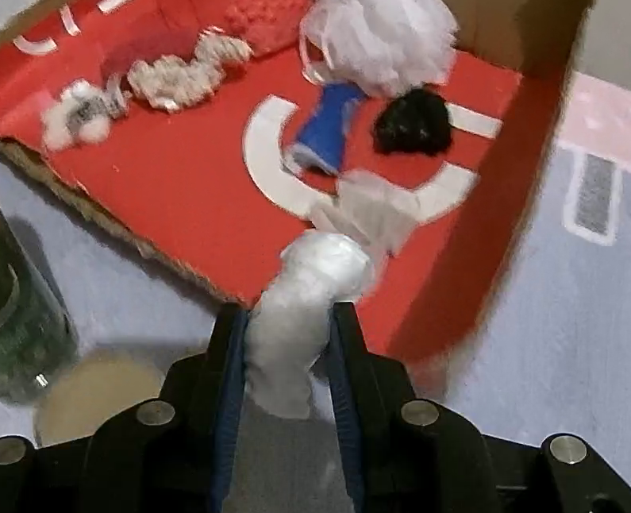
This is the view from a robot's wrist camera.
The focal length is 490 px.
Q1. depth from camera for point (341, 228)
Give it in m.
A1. around 0.218 metres

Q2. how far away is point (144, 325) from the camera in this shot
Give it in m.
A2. around 0.209 metres

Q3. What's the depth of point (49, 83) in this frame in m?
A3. around 0.304 metres

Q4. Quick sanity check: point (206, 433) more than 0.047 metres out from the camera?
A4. yes

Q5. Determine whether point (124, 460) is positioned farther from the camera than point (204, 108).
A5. no

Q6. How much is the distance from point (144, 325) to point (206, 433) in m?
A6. around 0.144 metres

